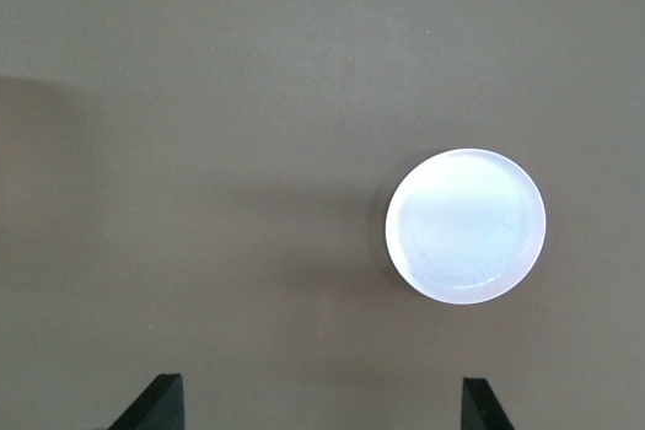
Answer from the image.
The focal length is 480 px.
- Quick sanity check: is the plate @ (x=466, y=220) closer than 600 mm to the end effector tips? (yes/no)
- Yes
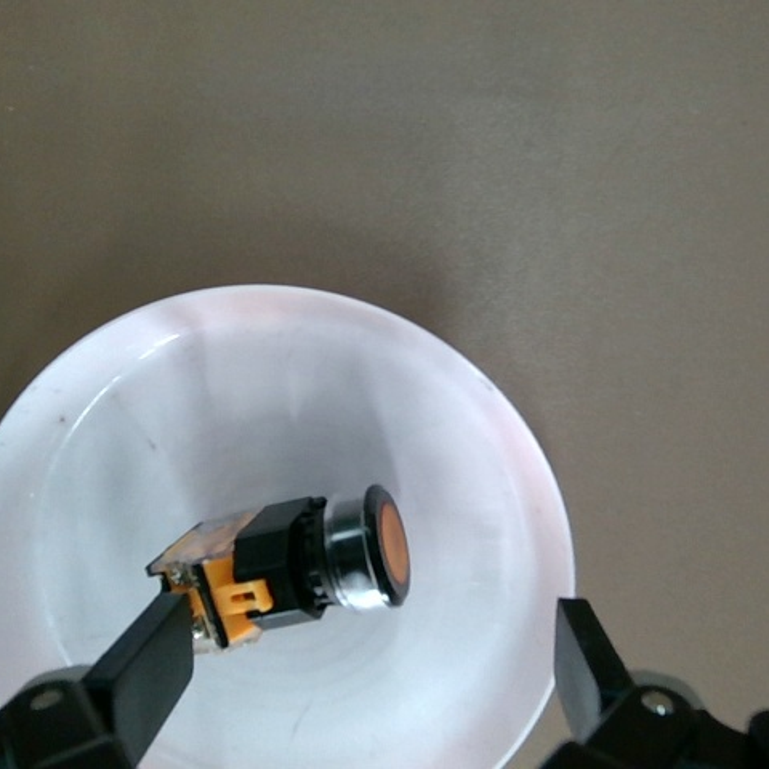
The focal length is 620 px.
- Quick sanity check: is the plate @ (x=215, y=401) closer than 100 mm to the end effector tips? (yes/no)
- Yes
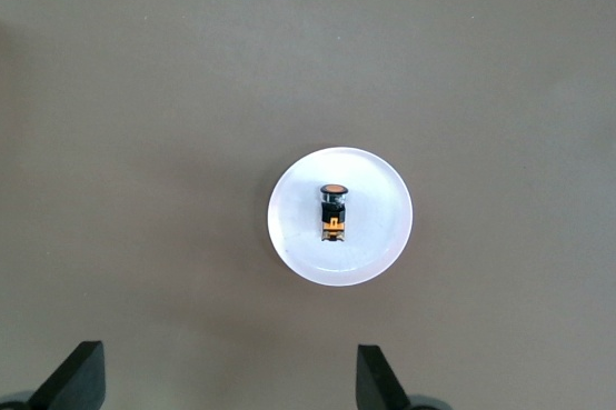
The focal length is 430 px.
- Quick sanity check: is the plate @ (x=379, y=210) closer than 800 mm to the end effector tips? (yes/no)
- Yes
